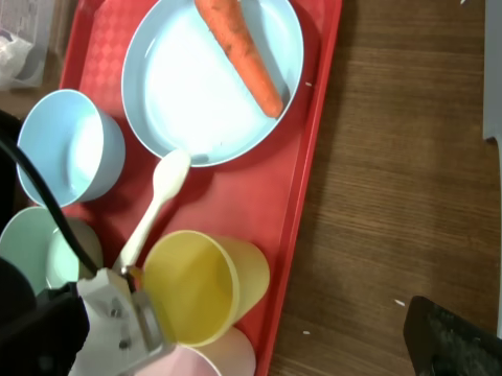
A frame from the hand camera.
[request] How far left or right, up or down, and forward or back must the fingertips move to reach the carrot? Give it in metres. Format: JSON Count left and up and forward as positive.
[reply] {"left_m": 0.010, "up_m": 0.065, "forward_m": 0.244}
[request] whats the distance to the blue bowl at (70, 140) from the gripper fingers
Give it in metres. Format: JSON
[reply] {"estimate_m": 0.358}
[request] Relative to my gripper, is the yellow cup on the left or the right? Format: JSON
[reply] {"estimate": "left"}
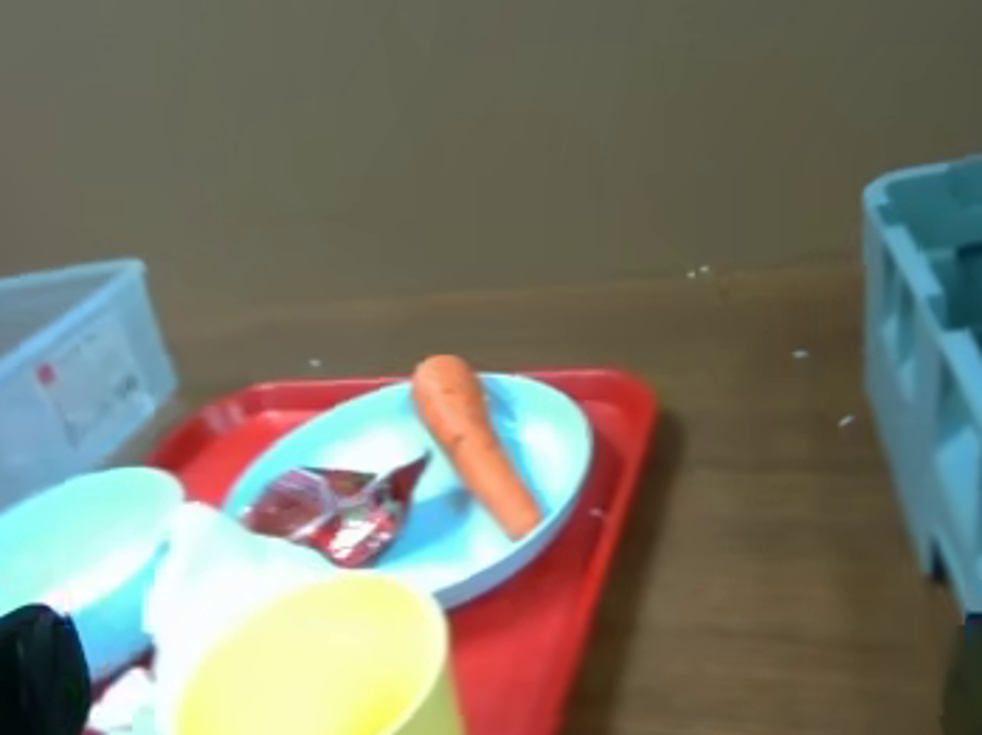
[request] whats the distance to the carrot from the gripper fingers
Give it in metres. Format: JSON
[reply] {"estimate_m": 0.379}
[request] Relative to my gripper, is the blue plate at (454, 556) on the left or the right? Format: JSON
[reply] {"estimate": "left"}
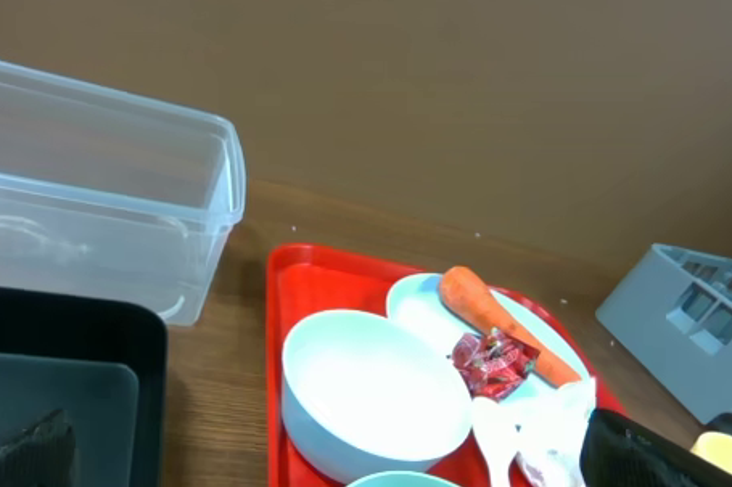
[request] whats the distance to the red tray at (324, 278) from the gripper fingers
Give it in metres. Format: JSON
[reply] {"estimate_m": 0.378}
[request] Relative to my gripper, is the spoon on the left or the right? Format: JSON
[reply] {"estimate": "right"}
